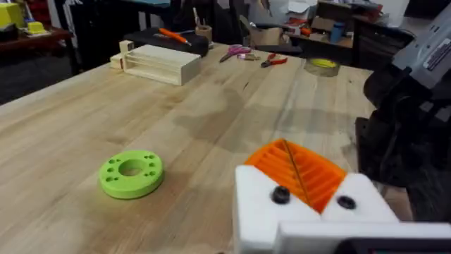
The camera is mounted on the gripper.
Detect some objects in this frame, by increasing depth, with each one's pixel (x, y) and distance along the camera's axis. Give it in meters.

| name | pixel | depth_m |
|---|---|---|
| green plastic ring | [132, 174] | 0.384 |
| wooden box | [164, 65] | 0.671 |
| tape roll | [319, 67] | 0.793 |
| black case | [199, 45] | 0.823 |
| orange pen | [163, 31] | 0.846 |
| red pliers | [269, 61] | 0.855 |
| purple scissors | [237, 49] | 0.958 |
| cardboard box | [270, 36] | 1.587 |
| blue cup | [337, 30] | 2.106 |
| cardboard box | [318, 22] | 2.203 |

